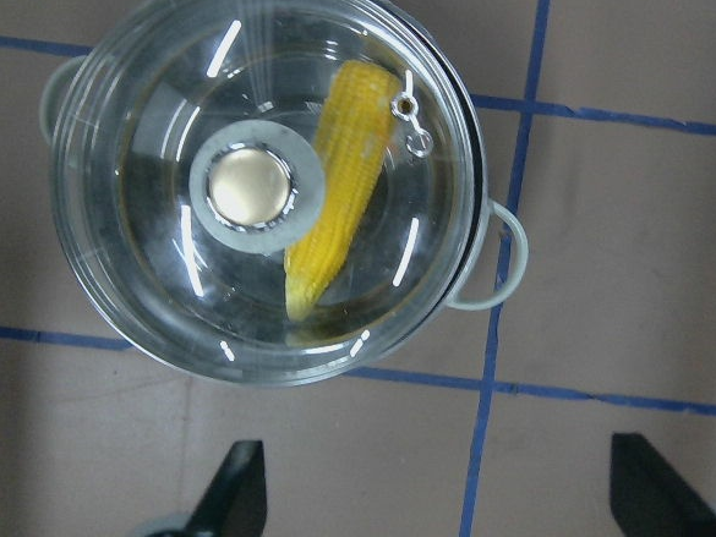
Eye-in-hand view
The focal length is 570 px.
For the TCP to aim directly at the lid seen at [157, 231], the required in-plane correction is 16.6 cm left and 4.6 cm up.
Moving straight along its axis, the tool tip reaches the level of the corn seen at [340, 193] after 22.1 cm.
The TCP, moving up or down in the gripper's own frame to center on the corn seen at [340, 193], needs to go 7.1 cm up.
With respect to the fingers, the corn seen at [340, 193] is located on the left.
